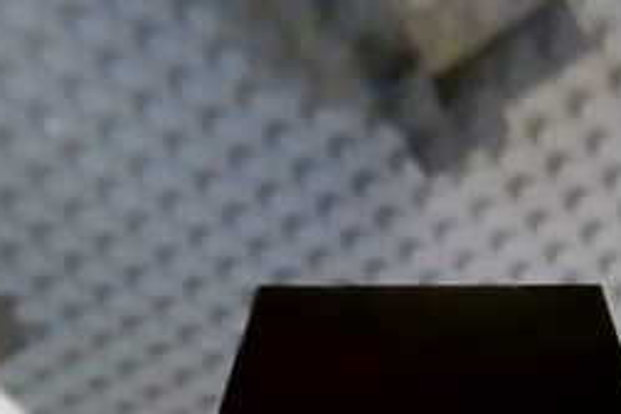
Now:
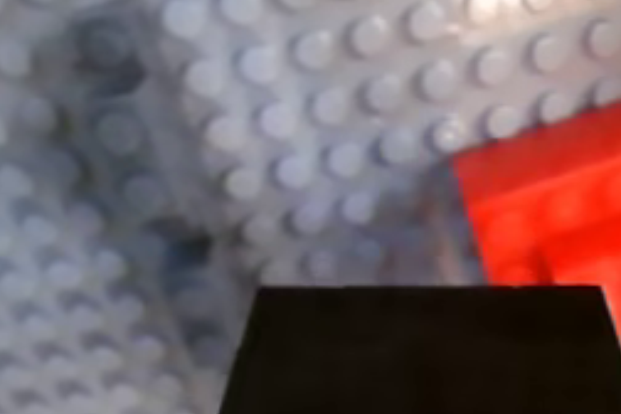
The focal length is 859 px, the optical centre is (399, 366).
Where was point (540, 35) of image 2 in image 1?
out of view
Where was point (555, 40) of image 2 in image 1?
out of view
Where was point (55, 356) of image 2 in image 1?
out of view
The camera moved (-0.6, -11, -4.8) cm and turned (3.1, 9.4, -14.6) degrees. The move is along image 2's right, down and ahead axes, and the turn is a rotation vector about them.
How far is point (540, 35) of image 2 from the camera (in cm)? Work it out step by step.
In image 1: out of view, so can't triangulate
Depth ≈ 11.3 cm
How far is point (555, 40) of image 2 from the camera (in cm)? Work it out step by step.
In image 1: out of view, so can't triangulate
Depth ≈ 11.3 cm
